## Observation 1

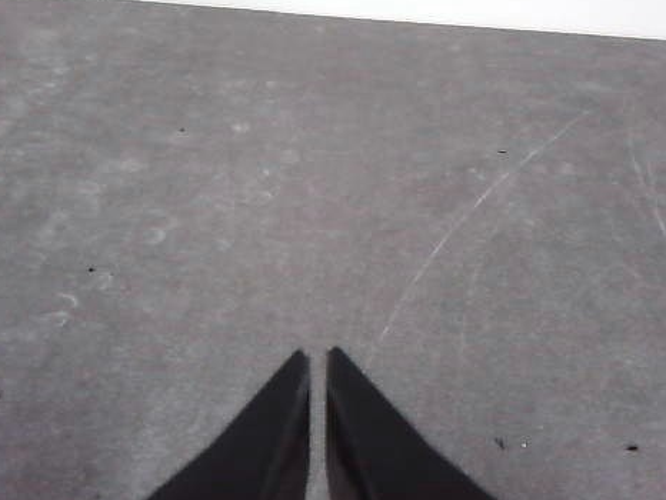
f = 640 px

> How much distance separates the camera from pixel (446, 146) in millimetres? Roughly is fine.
Approximately 458 millimetres.
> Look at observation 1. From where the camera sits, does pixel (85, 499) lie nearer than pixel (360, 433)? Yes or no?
No.
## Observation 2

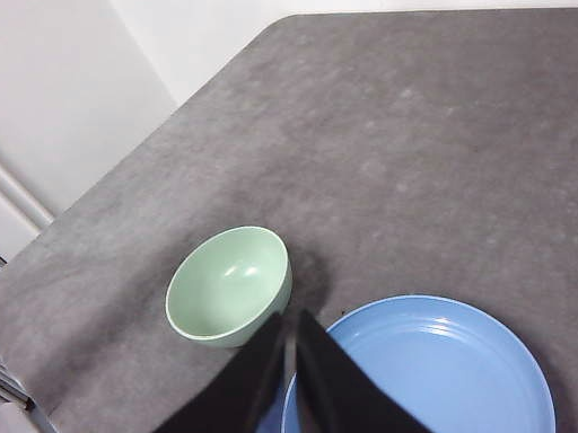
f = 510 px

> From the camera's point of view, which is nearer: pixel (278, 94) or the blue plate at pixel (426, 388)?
The blue plate at pixel (426, 388).
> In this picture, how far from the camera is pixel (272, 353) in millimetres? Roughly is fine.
Approximately 99 millimetres.
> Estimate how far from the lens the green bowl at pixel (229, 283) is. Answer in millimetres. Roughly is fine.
Approximately 576 millimetres.
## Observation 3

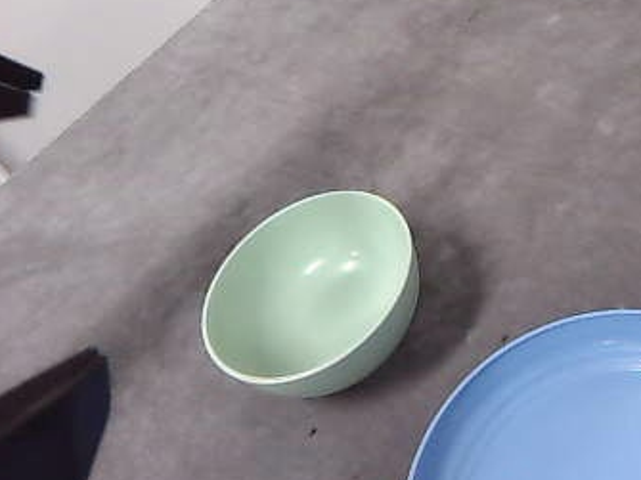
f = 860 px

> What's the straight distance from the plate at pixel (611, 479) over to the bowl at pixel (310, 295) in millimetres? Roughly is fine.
Approximately 237 millimetres.
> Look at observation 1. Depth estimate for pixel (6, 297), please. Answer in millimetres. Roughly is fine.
Approximately 296 millimetres.
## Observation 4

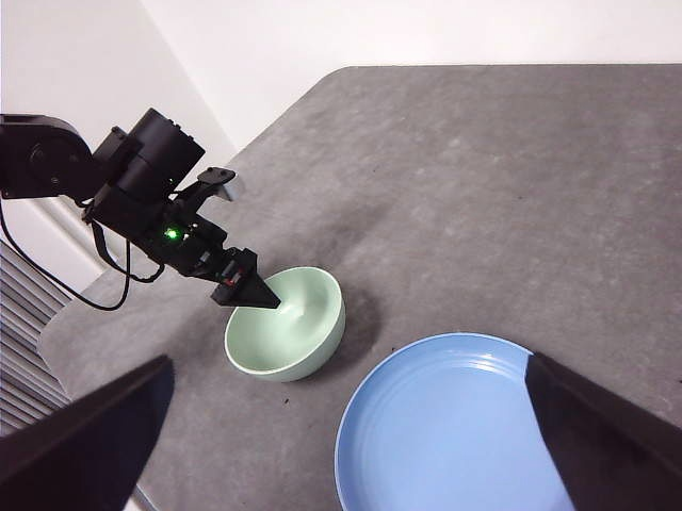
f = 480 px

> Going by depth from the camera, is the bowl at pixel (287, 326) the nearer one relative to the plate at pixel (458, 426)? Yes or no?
No.
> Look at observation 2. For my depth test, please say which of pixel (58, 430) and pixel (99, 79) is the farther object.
Pixel (99, 79).
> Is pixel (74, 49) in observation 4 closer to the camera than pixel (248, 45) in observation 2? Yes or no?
No.
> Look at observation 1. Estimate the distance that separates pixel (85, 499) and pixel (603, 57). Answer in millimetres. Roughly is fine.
Approximately 606 millimetres.
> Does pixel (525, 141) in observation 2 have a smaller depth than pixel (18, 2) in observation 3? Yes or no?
Yes.
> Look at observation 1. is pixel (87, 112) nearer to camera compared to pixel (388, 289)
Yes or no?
No.
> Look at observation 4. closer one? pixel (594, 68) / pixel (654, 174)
Pixel (654, 174).
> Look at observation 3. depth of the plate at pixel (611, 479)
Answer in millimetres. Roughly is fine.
Approximately 404 millimetres.
